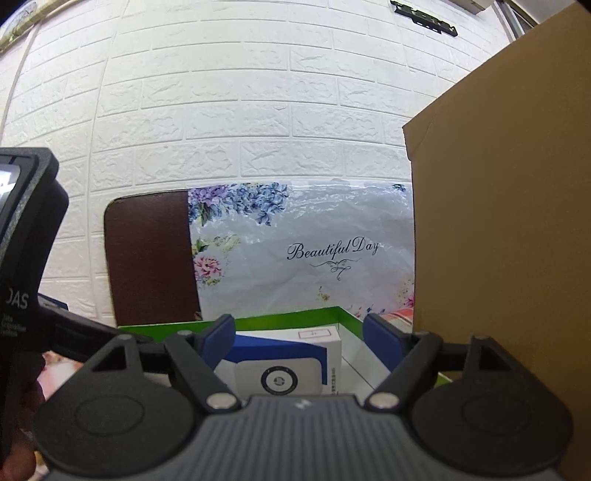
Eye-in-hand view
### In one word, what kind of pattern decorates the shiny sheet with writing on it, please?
Floral

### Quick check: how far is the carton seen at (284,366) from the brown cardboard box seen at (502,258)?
About 7.3 in

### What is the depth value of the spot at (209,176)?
About 17.1 in

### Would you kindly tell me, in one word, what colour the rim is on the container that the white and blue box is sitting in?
Green

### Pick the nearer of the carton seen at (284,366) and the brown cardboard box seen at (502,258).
The brown cardboard box

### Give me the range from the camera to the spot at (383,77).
About 19.7 in

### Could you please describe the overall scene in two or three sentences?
A black gripper reaches in from the bottom of the view towards a green-rimmed container holding a white and blue box. A large plain brown cardboard surface stands on the right, and a dark brown panel and a shiny floral sheet are behind the container. The background is a white wall with a brick texture.

